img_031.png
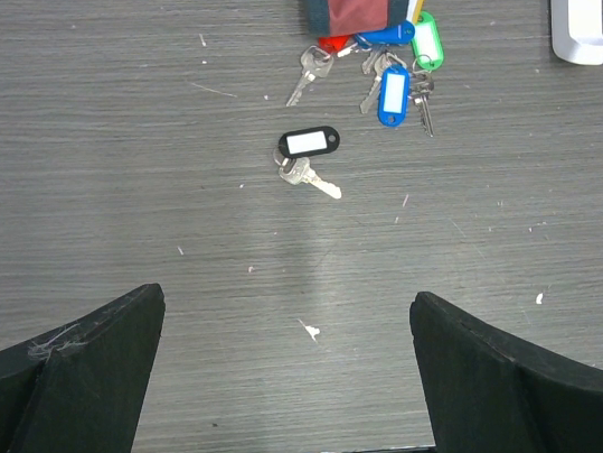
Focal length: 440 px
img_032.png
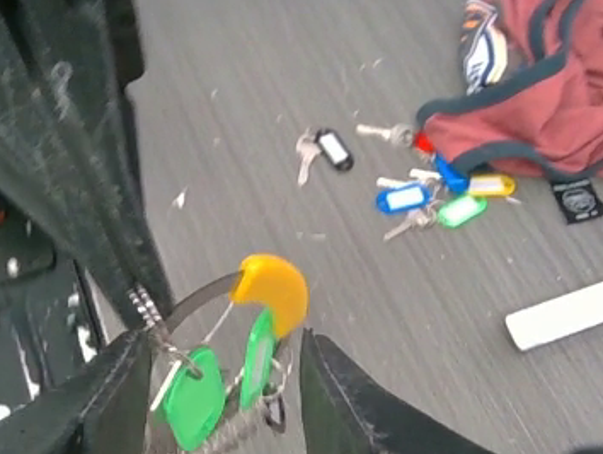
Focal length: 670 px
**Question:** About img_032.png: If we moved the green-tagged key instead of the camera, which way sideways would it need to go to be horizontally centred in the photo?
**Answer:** right

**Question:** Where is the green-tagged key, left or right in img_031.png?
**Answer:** right

